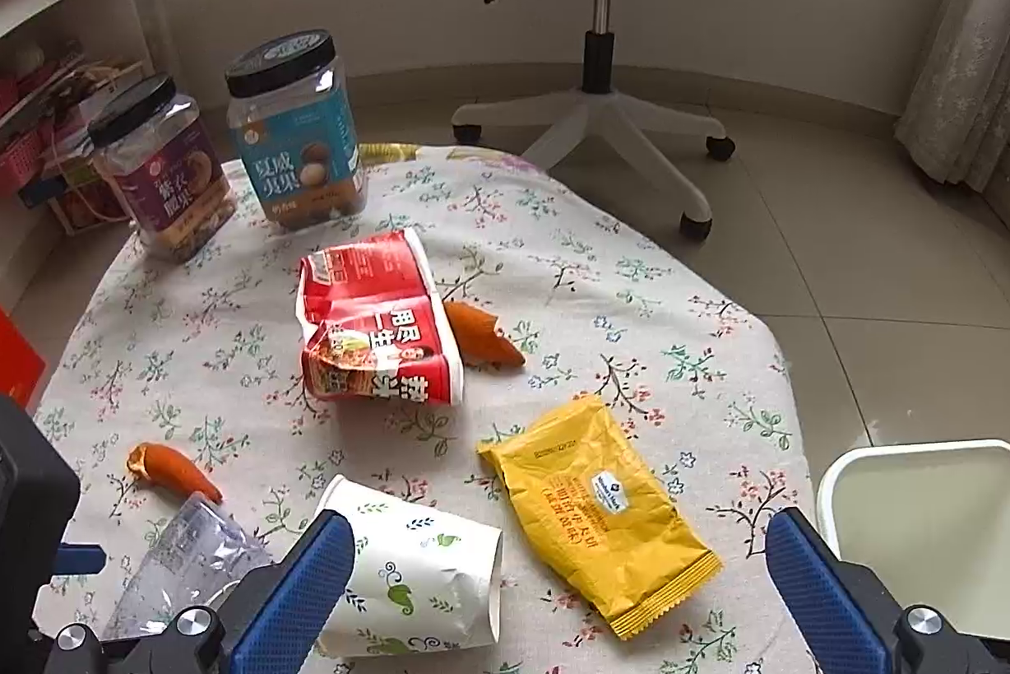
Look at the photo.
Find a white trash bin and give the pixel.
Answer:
(950,544)
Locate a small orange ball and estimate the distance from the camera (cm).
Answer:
This photo doesn't show any small orange ball.
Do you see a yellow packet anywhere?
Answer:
Yes.
